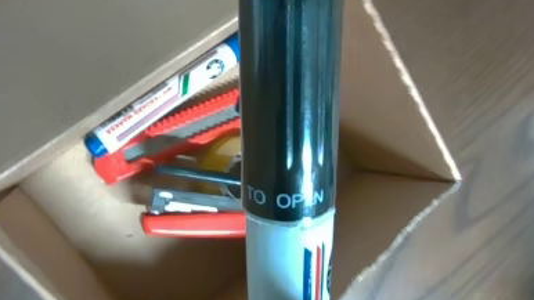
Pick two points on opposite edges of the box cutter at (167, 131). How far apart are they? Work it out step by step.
True span ≈ 2.2 cm
Endpoints: (162, 119), (177, 153)
Span in the image = √((177 − 162)² + (153 − 119)²) = 37 px
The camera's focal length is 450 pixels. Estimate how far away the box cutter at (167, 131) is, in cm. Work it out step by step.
Depth = focal length × true span / span in the image = 450 × 2.2 / 37 = 26.8 cm
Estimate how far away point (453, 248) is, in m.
0.385
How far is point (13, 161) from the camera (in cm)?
16.3
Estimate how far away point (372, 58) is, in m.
0.231
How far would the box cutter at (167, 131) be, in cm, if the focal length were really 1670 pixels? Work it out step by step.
Depth = focal length × true span / span in the image = 1670 × 2.2 / 37 = 99.3 cm
